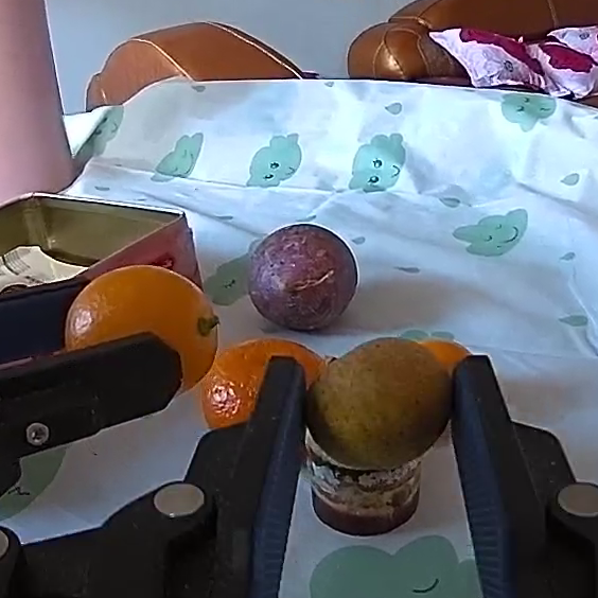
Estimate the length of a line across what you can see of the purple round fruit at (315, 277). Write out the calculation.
True span: about 4.9 cm
Edges: (249, 277), (357, 277)
Span in pixels = 357 - 249 = 108 px
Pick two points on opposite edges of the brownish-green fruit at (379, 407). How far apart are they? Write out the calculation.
True span: about 2.4 cm
Edges: (379, 339), (379, 469)
Span in pixels = 469 - 339 = 130 px
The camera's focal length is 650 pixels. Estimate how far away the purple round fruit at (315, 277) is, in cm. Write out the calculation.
Distance from the camera = focal length * true span / span in pixels = 650 * 4.9 / 108 = 29.5 cm
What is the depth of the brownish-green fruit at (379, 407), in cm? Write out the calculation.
Distance from the camera = focal length * true span / span in pixels = 650 * 2.4 / 130 = 12.0 cm
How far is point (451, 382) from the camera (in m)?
0.115
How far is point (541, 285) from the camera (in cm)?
32.8
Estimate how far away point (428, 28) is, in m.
2.860
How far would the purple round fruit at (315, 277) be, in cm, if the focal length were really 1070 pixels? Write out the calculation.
Distance from the camera = focal length * true span / span in pixels = 1070 * 4.9 / 108 = 48.5 cm
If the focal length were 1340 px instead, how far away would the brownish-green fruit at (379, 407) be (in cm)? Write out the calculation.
Distance from the camera = focal length * true span / span in pixels = 1340 * 2.4 / 130 = 24.7 cm
